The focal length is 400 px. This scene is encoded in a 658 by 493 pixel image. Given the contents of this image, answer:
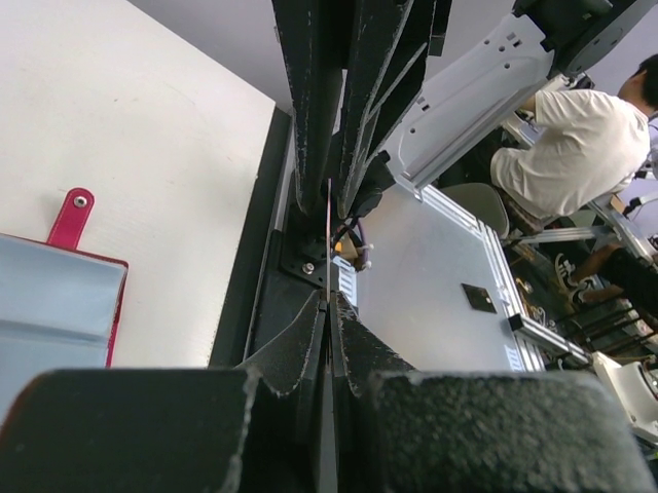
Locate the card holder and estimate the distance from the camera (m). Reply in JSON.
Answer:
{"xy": [51, 298], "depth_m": 0.292}

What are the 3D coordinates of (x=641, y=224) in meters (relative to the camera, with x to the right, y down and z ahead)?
(2.049, -0.189, 2.638)

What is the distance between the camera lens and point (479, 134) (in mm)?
747

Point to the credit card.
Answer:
(328,247)

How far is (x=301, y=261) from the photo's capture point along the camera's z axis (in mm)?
485

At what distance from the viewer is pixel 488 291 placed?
78.7 cm

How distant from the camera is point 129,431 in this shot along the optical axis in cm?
3.0

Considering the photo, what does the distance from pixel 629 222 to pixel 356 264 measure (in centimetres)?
277.8

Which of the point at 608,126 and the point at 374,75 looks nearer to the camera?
the point at 374,75

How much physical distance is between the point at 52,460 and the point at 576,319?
3.916m

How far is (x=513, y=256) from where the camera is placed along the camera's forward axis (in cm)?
297.5

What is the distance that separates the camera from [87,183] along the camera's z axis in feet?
1.209

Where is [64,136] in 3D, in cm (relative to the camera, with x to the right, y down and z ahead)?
(-25.4, -11.1, 38.0)

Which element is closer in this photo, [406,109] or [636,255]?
[406,109]

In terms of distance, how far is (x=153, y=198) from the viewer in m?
0.406

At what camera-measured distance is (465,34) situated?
0.624 meters

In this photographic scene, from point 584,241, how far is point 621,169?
1762mm

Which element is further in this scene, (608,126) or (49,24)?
(608,126)

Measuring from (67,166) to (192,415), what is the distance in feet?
1.364
